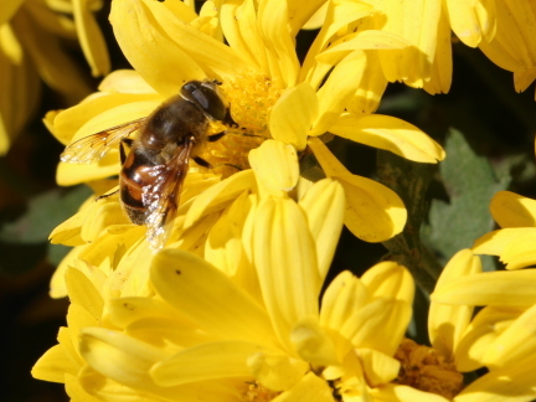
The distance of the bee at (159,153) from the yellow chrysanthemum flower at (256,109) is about 1.2 cm.
